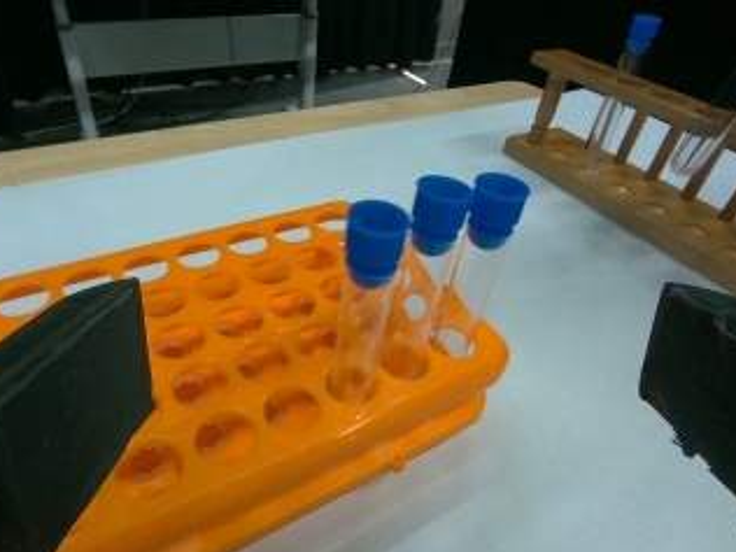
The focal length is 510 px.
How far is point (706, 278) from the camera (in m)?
0.324
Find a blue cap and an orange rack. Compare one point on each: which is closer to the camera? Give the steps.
Blue cap: at (376, 217), depth ≈ 13.1 cm
Orange rack: at (250, 448), depth ≈ 15.4 cm
Compare the depths: 13.1 < 15.4
Closer: blue cap
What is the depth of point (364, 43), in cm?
236.7
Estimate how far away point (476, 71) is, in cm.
146.0
